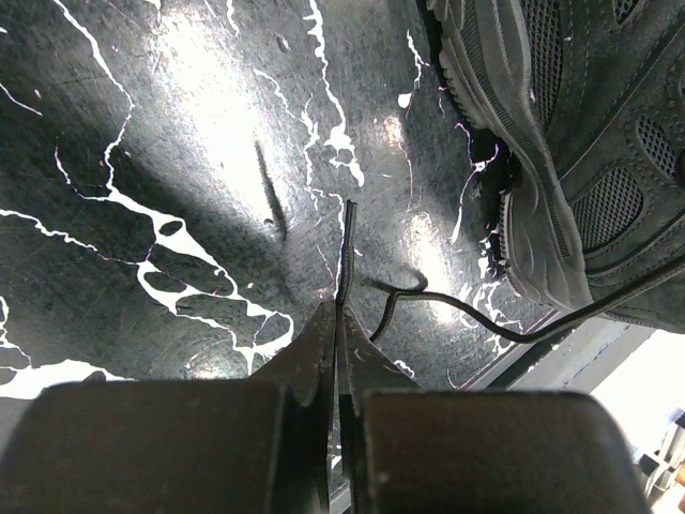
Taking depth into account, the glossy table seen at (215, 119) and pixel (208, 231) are 37 mm apart.
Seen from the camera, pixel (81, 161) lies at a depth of 114 mm.
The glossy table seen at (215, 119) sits 127 mm from the camera.
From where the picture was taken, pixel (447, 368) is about 259 mm away.
